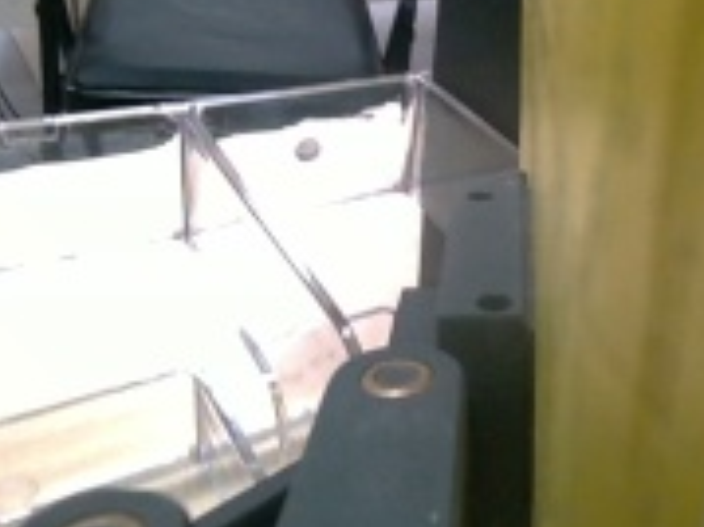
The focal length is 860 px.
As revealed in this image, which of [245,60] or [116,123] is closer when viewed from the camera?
[116,123]

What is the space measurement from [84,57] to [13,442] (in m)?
0.814

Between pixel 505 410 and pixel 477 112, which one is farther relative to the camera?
pixel 477 112

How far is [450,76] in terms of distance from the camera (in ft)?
0.909

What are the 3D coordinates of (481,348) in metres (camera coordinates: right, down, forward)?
(0.014, 0.009, 0.094)

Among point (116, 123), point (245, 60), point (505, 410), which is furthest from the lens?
point (245, 60)

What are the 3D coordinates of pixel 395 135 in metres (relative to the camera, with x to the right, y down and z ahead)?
(0.016, -0.044, 0.295)

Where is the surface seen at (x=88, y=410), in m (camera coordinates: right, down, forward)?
(-0.096, 0.054, 0.350)

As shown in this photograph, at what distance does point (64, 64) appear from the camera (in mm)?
1082

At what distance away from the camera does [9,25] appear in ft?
4.864

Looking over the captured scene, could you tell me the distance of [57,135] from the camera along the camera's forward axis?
24.7 cm

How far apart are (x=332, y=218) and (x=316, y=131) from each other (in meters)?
0.037

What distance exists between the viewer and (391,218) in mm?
318

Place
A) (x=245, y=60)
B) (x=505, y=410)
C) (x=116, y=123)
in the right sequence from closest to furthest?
(x=505, y=410) < (x=116, y=123) < (x=245, y=60)

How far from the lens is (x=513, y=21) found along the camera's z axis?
0.781 ft

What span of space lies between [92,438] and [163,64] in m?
0.797

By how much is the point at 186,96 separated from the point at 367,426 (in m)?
1.015

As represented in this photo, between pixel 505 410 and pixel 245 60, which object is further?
pixel 245 60

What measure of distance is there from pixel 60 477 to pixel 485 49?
20.8 centimetres

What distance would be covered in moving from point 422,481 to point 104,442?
28.6 cm

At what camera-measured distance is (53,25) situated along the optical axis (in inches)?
42.05

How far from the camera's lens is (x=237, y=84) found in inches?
42.25

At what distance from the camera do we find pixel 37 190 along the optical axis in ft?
0.829
